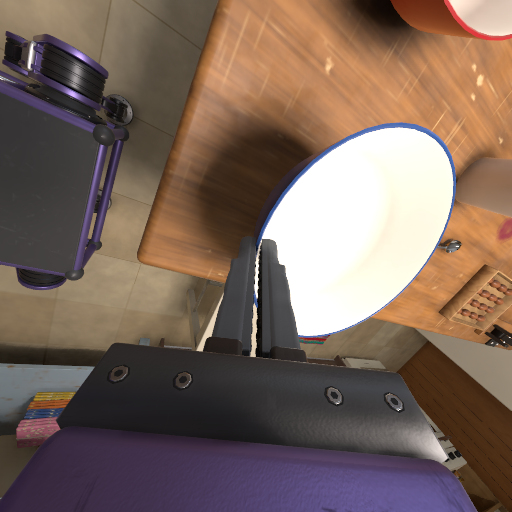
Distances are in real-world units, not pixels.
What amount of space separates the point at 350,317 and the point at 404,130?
18.7 centimetres

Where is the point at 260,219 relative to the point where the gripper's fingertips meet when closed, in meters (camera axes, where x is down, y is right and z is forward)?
(-0.022, 0.002, 0.002)

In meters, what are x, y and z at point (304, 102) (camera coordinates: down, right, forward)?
(-0.173, 0.055, 0.248)

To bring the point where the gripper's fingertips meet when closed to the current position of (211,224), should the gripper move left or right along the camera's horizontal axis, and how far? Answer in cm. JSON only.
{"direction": "left", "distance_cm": 5.9}

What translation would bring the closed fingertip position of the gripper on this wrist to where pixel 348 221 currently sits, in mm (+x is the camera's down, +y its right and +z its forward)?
(-36, 111, 99)

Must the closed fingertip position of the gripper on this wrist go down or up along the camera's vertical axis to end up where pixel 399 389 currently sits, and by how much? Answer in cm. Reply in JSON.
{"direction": "down", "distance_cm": 4.1}

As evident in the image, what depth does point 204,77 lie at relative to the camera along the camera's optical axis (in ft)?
0.698

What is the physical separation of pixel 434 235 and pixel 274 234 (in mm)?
160

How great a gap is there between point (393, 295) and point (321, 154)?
195mm

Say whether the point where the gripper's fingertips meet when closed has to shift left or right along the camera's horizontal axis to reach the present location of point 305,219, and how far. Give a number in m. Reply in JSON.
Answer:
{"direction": "right", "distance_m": 0.054}

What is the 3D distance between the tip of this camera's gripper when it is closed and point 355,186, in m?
0.142

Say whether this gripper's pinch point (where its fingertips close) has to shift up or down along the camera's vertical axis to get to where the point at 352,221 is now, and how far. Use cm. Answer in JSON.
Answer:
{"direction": "up", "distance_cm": 3.5}

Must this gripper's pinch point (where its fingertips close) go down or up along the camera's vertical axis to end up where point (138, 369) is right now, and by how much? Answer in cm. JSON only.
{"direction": "down", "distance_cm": 3.4}

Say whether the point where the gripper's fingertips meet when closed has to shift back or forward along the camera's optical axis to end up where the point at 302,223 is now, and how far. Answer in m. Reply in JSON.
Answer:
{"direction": "forward", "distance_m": 0.080}

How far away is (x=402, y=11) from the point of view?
19.2 cm

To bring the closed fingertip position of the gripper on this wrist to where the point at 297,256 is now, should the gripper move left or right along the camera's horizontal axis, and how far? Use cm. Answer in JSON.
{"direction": "right", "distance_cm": 5.0}

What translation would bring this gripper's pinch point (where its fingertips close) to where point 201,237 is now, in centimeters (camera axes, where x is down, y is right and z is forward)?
(-1.8, -7.4, 12.3)

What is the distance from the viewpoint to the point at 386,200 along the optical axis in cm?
23.7

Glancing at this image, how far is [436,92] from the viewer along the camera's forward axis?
0.288 meters

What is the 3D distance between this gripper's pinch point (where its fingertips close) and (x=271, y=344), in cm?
9.8
